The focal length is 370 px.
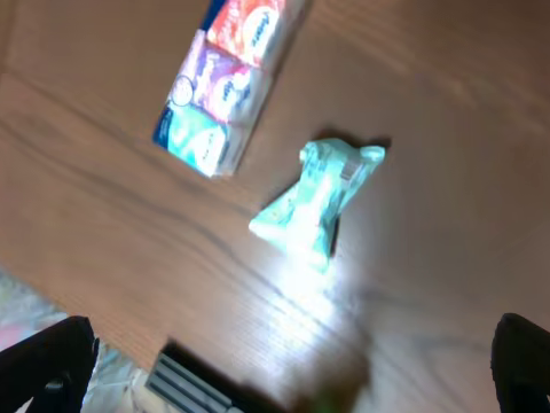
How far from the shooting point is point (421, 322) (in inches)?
14.36

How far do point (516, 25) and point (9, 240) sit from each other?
0.631 metres

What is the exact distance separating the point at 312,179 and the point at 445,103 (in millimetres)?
135

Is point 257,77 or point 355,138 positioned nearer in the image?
point 257,77

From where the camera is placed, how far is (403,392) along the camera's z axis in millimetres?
381

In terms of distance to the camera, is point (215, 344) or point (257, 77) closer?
point (257, 77)

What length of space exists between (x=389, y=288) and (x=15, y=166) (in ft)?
1.595

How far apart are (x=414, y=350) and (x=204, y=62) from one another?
0.338 meters

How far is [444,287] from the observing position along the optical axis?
35.3cm

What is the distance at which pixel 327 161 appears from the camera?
1.065ft

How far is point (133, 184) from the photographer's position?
0.433 meters

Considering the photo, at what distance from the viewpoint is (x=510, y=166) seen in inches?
12.66

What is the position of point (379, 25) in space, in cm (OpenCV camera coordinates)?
(9.4, -16.2, 33.3)

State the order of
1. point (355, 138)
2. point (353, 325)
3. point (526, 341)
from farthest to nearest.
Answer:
point (353, 325)
point (355, 138)
point (526, 341)

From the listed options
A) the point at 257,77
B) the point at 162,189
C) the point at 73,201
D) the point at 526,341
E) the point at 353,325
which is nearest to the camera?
the point at 526,341

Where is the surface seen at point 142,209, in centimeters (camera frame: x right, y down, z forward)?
(-15.6, 0.3, 43.5)

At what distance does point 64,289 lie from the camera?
492 millimetres

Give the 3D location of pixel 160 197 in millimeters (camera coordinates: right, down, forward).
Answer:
(-131, -10, 426)

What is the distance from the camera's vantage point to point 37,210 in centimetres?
48.3

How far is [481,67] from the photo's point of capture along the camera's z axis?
31.5cm

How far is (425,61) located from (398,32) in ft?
0.116

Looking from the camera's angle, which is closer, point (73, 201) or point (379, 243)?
point (379, 243)

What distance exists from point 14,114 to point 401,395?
0.565 meters
